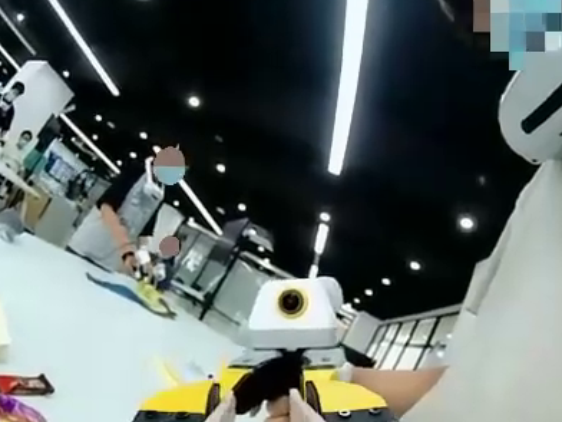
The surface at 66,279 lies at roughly 827 mm from the camera.
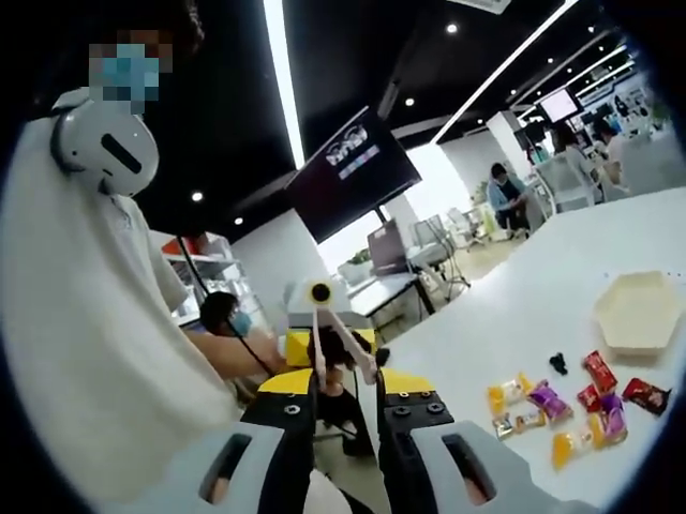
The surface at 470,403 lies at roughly 284 mm from the camera.
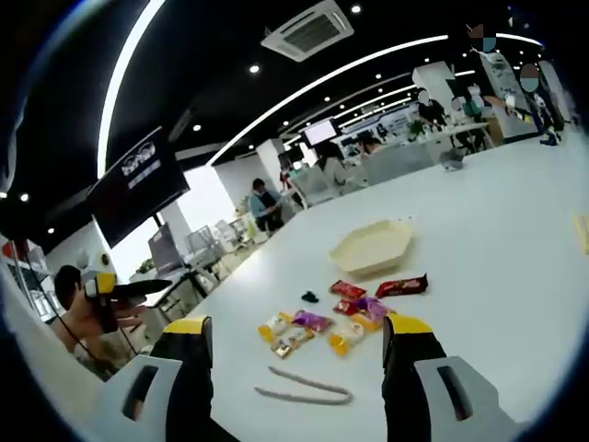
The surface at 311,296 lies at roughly 400 mm from the camera.
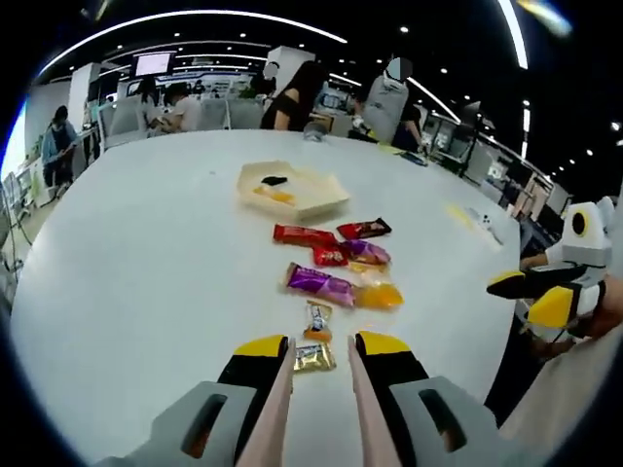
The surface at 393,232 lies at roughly 363 mm from the camera.
